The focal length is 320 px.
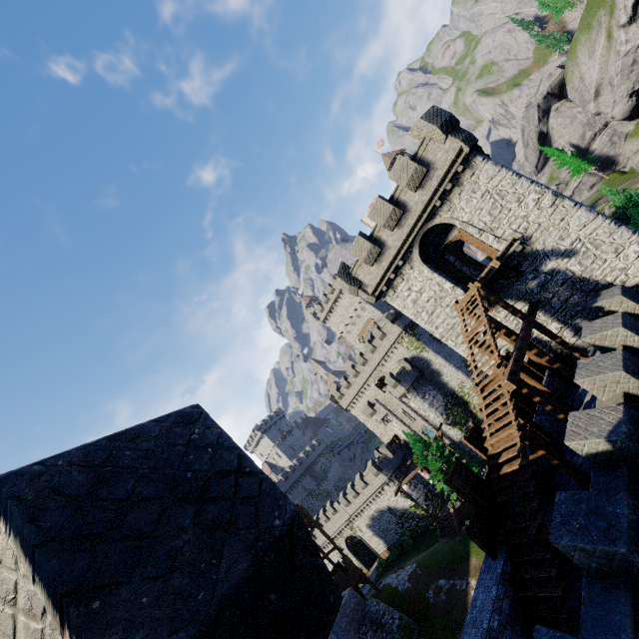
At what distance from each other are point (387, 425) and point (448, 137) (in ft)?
158

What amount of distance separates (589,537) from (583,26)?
8251cm

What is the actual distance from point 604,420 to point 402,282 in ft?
44.4

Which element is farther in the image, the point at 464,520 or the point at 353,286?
the point at 464,520

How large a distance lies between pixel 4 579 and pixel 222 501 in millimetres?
1003

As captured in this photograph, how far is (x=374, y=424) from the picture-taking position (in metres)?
57.1

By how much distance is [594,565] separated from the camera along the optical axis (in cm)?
630

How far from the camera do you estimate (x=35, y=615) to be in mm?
1322

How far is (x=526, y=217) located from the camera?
16.6 meters

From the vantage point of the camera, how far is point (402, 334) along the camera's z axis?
5016 cm

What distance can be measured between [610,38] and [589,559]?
77665 millimetres

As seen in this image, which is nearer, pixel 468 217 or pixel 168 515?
pixel 168 515

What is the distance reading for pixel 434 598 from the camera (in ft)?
96.3

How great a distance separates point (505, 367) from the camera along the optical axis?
12039 millimetres

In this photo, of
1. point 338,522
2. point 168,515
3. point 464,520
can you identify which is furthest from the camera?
point 338,522

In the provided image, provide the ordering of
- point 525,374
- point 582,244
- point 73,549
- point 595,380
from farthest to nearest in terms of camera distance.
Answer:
point 582,244 → point 525,374 → point 595,380 → point 73,549

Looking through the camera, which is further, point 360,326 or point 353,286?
point 360,326

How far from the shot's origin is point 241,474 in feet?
7.61

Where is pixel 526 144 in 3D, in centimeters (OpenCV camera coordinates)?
(4543, -3842, 7006)

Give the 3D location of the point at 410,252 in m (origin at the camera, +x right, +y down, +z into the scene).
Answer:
(5.75, -4.25, 20.12)

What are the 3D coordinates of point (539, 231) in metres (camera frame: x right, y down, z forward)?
(11.33, -4.55, 16.44)

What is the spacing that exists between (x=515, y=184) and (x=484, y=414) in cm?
1201

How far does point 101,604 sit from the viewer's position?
4.45 ft
